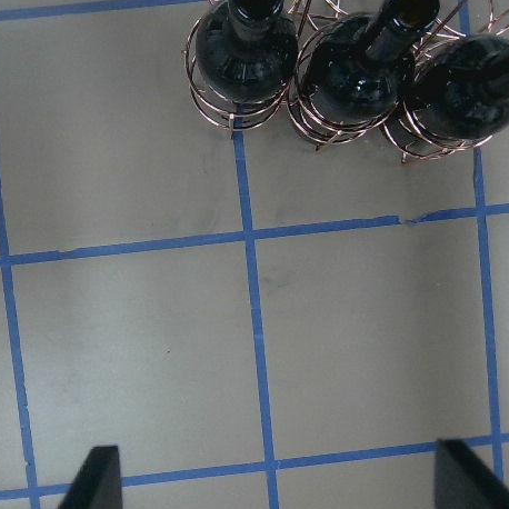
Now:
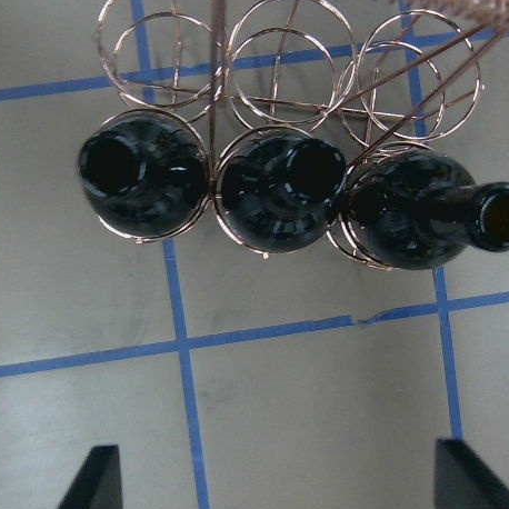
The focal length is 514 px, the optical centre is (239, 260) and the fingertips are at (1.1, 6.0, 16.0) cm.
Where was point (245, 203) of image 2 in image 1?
[332, 73]
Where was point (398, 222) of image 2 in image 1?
[460, 93]
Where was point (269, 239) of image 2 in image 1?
[349, 104]
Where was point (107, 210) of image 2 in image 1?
[218, 71]
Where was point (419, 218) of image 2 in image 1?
[480, 83]
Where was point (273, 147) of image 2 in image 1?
[356, 23]
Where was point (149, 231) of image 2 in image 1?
[247, 95]
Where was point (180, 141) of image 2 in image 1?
[284, 17]
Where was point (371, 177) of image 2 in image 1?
[434, 61]
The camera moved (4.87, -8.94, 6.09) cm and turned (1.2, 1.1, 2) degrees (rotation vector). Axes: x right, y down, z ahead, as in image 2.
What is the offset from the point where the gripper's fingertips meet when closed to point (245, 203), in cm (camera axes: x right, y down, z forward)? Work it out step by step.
Same point in image 1: (332, 73)
Lens distortion: small
Corrected for the turn = (332, 73) rotated by (-1.2, -1.1, -2) degrees = (315, 83)
Disparity in y = 83 − 203 = -120 px
Pixels from centre = 83 − 260 = -177 px
Depth = (focal length × move down − pixels from centre × move ahead) / disparity = (514 × (-8.94) − (-177) × 6.09) / (-120) = (-4595.16 − (-1077.93)) / (-120) = -3517.23 / (-120) = 29.3 cm
Right of the camera = (x − centre x) × depth / focal length = (245 − 239) × 29.3 / 514 = 0.3 cm
Down from the camera = (y − centre y) × depth / focal length = (203 − 260) × 29.3 / 514 = -3.2 cm
Offset = (right, down, depth) − fingertips = (0.3, -3.2, 29.3) − (1.1, 6.0, 16.0) = (-0.8, -9.2, 13.3) cm
Would closing now pinch that exact spot? no
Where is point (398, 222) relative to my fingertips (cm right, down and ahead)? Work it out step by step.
Same point in image 1: (460, 93)
Lens distortion: small
Corrected for the turn = (460, 93) rotated by (-1.2, -1.1, -2) degrees = (441, 99)
Disparity in y = 99 − 222 = -123 px
Pixels from centre = 99 − 260 = -161 px
Depth = (focal length × move down − pixels from centre × move ahead) / disparity = (514 × (-8.94) − (-161) × 6.09) / (-123) = (-4595.16 − (-980.49)) / (-123) = -3614.67 / (-123) = 29.4 cm
Right of the camera = (x − centre x) × depth / focal length = (398 − 239) × 29.4 / 514 = 9.1 cm
Down from the camera = (y − centre y) × depth / focal length = (222 − 260) × 29.4 / 514 = -2.2 cm
Offset = (right, down, depth) − fingertips = (9.1, -2.2, 29.4) − (1.1, 6.0, 16.0) = (8.0, -8.2, 13.4) cm
Would closing now pinch that exact spot? no
